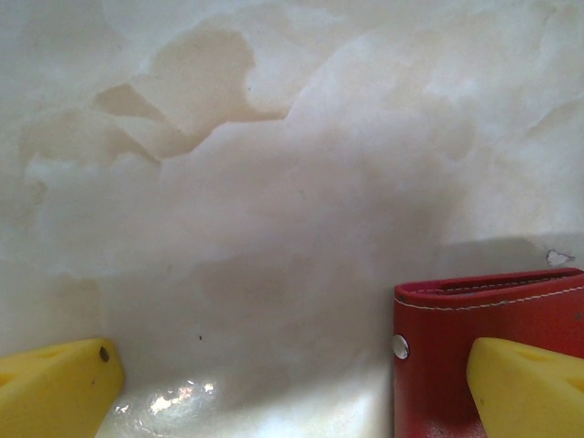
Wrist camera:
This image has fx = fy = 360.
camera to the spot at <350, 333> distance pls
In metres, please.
About 0.107 m from the camera.
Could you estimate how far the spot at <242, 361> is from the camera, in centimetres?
About 10.0 cm.
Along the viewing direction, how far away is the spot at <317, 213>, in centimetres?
It's about 10.1 cm away.
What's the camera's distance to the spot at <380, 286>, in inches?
About 4.3 in.
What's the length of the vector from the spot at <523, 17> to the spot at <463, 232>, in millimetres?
That's roughly 68 mm.
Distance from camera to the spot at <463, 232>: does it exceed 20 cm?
No
